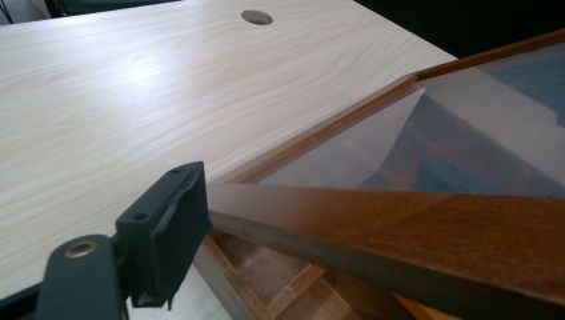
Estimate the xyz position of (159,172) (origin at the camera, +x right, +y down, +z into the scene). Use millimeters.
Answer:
(-100, 10, 233)

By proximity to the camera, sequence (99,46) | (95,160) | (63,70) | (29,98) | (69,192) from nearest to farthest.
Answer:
(69,192) → (95,160) → (29,98) → (63,70) → (99,46)

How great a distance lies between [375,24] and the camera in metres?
0.52

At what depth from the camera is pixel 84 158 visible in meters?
0.23

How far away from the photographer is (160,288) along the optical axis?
67mm

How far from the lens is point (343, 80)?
0.38m

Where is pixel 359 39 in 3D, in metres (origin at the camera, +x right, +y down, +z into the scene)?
(0.124, -0.197, 0.469)

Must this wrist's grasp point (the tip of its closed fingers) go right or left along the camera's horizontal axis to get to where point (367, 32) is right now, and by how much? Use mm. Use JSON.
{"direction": "right", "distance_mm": 135}

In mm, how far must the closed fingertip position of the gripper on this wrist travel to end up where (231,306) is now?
103

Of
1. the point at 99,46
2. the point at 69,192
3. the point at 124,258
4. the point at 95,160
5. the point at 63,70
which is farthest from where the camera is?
the point at 99,46

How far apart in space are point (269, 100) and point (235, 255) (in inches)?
7.11

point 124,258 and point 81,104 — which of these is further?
point 81,104

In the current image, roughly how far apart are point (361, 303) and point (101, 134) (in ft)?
0.80

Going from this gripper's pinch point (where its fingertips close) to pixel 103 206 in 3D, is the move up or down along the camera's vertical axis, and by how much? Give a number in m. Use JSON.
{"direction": "down", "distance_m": 0.025}

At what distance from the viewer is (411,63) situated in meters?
0.45

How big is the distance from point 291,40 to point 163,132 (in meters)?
0.25

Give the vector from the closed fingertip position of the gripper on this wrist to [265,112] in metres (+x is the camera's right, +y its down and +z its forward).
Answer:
(-0.027, -0.058, 0.193)

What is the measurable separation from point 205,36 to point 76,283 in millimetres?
382

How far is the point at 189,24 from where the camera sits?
0.39m

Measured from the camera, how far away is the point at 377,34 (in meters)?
0.50

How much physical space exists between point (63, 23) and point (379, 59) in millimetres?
417

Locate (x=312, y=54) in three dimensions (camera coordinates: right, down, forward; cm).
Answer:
(4.2, -14.9, 40.6)

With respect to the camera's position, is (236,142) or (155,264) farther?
(236,142)

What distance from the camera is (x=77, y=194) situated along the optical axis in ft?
0.68

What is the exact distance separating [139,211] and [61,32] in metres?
0.37

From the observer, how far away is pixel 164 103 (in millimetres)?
286
